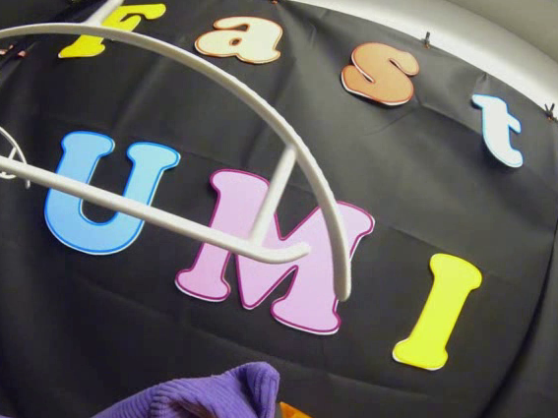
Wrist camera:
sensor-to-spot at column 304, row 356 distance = 56 cm
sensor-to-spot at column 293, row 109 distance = 69 cm
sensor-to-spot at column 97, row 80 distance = 70 cm
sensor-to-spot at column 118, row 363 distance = 55 cm
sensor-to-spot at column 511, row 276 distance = 61 cm
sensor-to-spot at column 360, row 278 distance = 60 cm
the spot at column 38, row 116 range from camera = 66 cm
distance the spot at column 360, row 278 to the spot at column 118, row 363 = 57 cm
